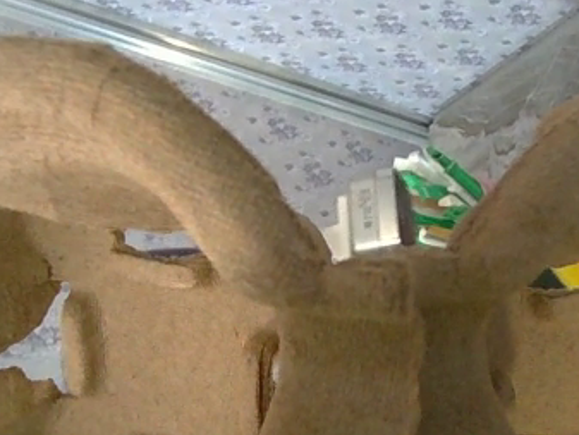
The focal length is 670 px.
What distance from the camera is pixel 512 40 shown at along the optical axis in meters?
0.866

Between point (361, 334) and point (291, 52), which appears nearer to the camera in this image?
point (361, 334)

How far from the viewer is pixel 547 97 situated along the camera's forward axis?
787mm

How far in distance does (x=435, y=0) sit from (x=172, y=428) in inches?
31.15

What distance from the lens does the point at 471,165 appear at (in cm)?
91.5

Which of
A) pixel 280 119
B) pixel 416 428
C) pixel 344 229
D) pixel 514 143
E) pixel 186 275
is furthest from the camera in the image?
pixel 280 119

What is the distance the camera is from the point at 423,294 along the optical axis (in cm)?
6.7

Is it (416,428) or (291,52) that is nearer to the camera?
(416,428)

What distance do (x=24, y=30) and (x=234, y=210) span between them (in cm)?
95.1

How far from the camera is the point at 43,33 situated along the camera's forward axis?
36.62 inches

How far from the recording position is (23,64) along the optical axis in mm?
72

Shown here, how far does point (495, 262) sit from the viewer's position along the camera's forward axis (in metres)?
0.068

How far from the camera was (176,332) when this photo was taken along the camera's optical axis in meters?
0.113

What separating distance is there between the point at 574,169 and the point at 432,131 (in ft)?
3.305

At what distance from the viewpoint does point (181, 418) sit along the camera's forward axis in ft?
0.384

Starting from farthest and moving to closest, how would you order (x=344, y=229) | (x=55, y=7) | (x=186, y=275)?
(x=55, y=7), (x=344, y=229), (x=186, y=275)

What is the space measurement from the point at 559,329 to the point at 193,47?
0.926 meters

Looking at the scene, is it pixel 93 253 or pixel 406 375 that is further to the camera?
pixel 93 253

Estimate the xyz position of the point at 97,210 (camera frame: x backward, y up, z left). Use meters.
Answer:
(-0.092, 0.001, 0.025)

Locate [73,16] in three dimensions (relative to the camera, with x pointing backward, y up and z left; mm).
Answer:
(-933, 266, 282)

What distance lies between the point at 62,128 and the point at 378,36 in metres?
0.880

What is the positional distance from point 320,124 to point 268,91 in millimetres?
94

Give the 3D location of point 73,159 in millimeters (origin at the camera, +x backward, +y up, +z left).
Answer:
(-78, 6, 24)
